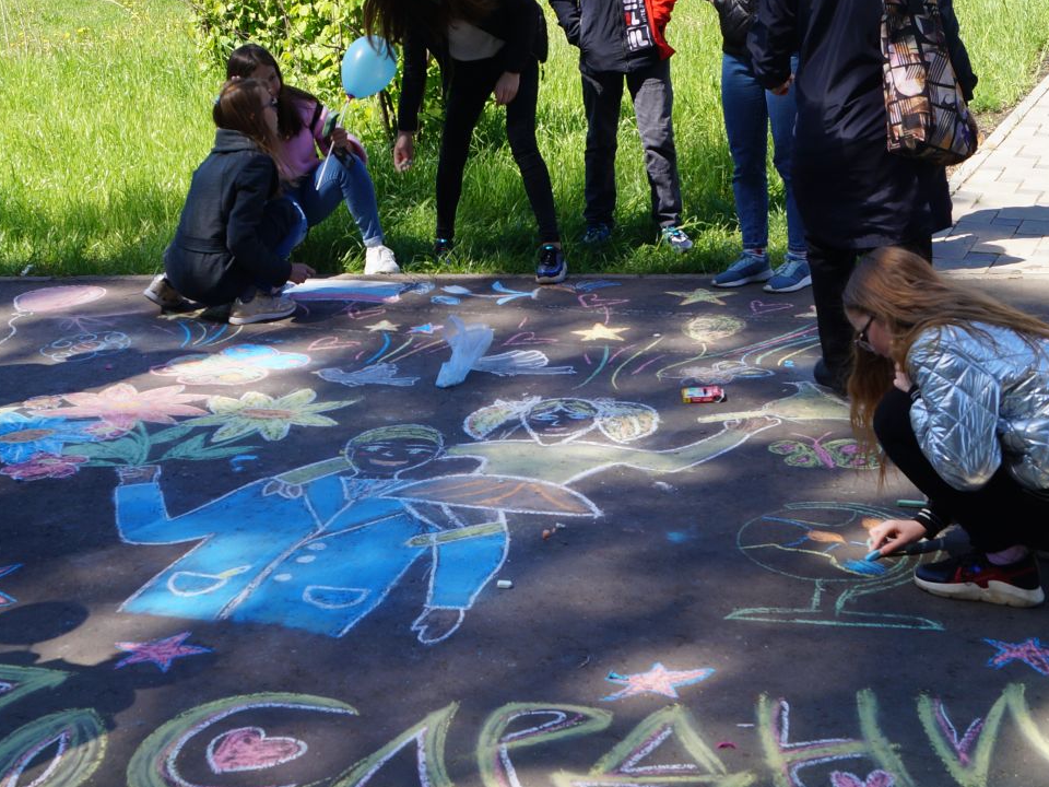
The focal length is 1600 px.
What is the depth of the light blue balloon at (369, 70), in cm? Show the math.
Edge pixels: (368, 34), (368, 97)
True size ≈ 28.3 cm
Size in the image = 97 − 34 = 63 px
Depth = focal length × true size / size in the image = 1600 × 28.3 / 63 = 718.7 cm
